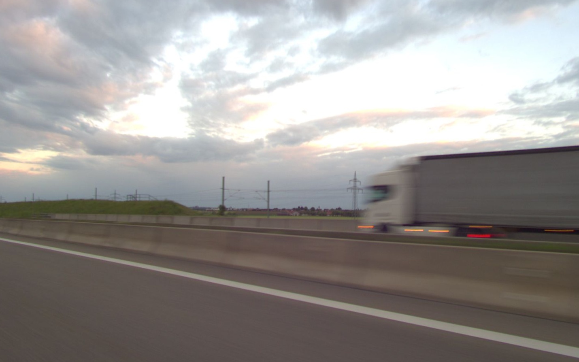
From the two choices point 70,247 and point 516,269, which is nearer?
point 516,269

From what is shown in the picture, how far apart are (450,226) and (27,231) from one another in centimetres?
2063

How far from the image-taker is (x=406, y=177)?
1945 centimetres

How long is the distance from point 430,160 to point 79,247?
49.0 ft

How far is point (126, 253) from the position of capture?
12376 mm

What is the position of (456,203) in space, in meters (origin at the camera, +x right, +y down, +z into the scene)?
(7.71, 0.99, 18.39)

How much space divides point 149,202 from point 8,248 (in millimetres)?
51703

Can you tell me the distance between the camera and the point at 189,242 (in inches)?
422

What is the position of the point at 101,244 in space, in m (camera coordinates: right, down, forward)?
(-6.47, 2.15, 14.03)

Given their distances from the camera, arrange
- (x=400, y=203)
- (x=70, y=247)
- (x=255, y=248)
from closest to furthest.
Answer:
(x=255, y=248)
(x=70, y=247)
(x=400, y=203)

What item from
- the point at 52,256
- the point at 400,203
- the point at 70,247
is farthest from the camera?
the point at 400,203

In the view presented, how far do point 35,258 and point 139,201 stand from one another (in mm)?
61210

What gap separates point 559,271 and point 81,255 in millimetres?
11564

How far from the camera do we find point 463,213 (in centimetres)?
1725

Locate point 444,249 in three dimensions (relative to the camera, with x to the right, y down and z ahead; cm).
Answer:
(239, 102, 612)

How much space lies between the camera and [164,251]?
443 inches

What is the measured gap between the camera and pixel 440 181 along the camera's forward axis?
59.6 ft

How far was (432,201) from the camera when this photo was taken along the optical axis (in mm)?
18321

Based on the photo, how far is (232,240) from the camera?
9.55 meters

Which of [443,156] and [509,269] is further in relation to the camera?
[443,156]

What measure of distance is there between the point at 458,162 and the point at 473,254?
12.9 metres

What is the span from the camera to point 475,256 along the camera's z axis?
5.77m

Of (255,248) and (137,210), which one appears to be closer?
(255,248)
